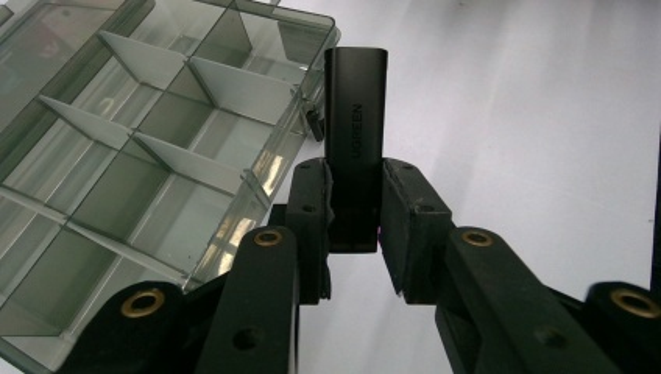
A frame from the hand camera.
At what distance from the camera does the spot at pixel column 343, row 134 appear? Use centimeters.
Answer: ~8.9 cm.
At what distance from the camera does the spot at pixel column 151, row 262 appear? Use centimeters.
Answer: ~15.8 cm.
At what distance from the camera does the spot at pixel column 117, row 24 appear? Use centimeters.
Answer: ~19.9 cm.
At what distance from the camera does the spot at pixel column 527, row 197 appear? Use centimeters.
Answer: ~17.1 cm.
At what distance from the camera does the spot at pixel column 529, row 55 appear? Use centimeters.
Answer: ~20.8 cm.
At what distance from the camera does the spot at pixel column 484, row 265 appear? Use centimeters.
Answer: ~6.3 cm.
